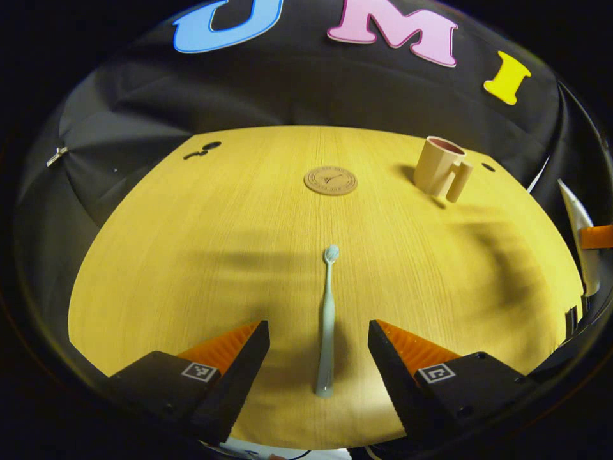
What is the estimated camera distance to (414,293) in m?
0.197

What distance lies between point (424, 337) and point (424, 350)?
0.334ft

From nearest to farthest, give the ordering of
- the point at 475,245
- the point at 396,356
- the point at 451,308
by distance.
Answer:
the point at 396,356
the point at 451,308
the point at 475,245

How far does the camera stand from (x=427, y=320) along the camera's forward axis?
0.173m

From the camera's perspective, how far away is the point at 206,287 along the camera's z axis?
0.680 feet

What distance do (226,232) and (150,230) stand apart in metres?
0.151

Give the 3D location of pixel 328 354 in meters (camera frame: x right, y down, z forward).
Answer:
(0.018, 0.128, 0.152)

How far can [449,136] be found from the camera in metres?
0.471

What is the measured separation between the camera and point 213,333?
169 mm

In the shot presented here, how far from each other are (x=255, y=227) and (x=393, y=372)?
24.4cm

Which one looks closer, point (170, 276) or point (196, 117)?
point (170, 276)

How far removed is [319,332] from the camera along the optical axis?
0.175 m

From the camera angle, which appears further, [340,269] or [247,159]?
[247,159]

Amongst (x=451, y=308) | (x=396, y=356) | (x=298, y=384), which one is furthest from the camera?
(x=451, y=308)

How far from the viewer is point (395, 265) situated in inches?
8.88

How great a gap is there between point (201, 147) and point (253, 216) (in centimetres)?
37.2

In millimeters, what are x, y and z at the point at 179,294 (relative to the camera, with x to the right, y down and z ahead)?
(-152, 84, 198)

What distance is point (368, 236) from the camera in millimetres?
258

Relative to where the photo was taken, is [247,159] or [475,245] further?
[247,159]

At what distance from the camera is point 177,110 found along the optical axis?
1.415ft

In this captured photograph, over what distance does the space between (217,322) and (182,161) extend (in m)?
0.450

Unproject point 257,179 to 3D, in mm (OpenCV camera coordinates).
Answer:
(-90, -102, 350)

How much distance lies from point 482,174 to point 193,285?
69.1 centimetres
